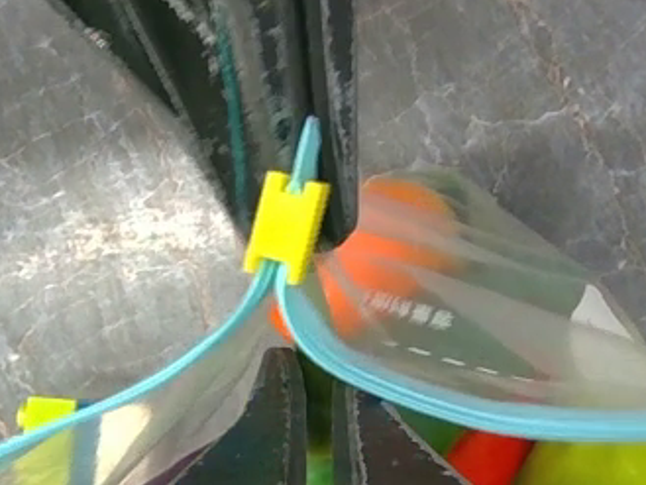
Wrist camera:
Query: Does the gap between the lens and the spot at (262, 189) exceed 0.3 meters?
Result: no
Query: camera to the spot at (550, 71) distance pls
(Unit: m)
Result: Somewhere near 0.358 meters.
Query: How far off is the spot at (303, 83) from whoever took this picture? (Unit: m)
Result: It's about 0.119 meters away.
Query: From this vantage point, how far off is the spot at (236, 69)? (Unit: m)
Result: 0.122 meters.
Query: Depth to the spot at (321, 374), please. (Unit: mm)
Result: It's about 127 millimeters away.
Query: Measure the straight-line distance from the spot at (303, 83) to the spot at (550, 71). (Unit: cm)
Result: The distance is about 26.4 centimeters.
